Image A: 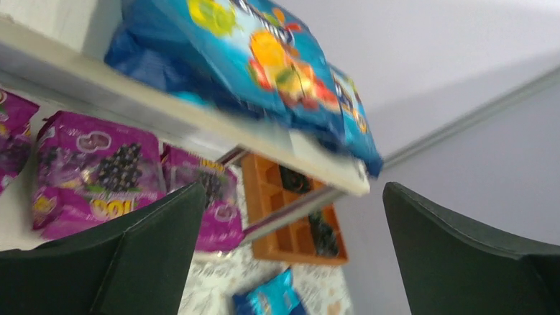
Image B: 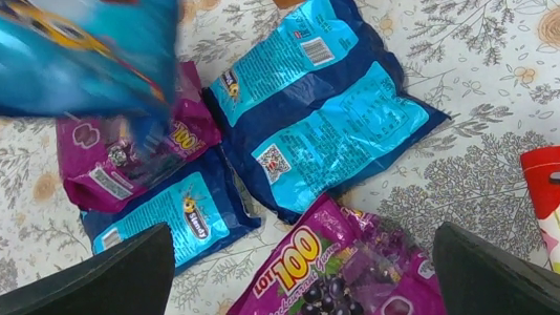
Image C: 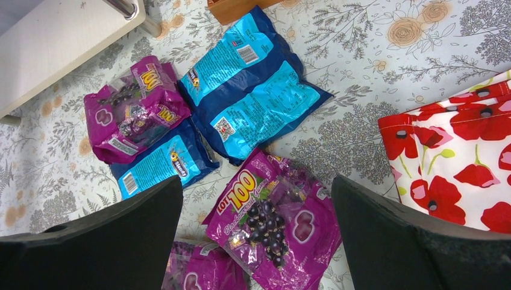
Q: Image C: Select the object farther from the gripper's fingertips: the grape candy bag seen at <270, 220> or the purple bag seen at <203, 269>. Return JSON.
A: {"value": "purple bag"}
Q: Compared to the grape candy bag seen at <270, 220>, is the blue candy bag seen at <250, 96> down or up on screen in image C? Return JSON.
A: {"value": "up"}
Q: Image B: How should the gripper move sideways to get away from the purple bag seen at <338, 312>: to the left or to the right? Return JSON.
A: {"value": "left"}
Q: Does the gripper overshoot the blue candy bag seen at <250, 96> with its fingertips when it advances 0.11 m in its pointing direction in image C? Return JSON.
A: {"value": false}
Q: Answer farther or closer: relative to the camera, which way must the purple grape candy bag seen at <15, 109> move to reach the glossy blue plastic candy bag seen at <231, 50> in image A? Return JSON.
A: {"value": "closer"}
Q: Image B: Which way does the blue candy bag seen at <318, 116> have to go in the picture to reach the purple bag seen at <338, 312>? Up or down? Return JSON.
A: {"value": "down"}
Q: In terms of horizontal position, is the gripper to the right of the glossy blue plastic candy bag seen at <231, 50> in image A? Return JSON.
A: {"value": true}
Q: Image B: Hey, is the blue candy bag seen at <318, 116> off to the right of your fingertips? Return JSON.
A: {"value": true}
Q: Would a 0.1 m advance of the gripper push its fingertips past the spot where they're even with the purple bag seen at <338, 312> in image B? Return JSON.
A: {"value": true}
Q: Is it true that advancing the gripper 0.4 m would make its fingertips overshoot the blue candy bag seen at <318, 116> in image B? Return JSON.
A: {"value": true}
